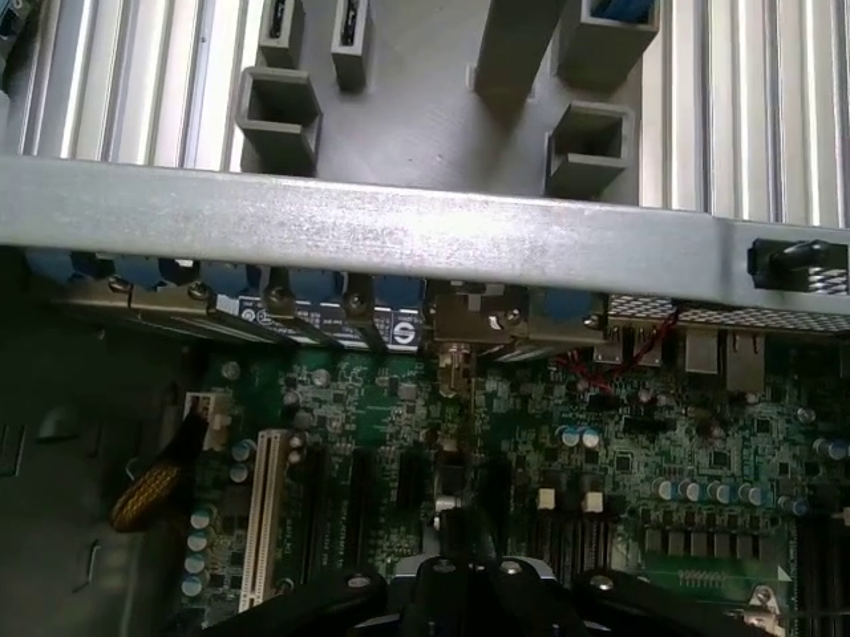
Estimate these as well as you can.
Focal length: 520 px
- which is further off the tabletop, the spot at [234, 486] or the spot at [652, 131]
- the spot at [234, 486]
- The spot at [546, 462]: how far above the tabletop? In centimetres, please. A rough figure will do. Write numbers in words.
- two centimetres
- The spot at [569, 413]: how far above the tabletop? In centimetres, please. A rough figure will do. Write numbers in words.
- two centimetres
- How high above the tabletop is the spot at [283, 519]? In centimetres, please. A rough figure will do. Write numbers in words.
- two centimetres
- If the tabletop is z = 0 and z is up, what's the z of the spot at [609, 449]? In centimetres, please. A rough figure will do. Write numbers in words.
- two centimetres
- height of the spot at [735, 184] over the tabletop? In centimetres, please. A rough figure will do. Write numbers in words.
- zero centimetres
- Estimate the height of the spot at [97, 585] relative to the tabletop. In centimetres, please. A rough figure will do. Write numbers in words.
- seven centimetres
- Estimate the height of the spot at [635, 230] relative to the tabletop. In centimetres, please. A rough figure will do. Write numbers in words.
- seventeen centimetres
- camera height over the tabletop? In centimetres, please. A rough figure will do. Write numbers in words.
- twenty-six centimetres
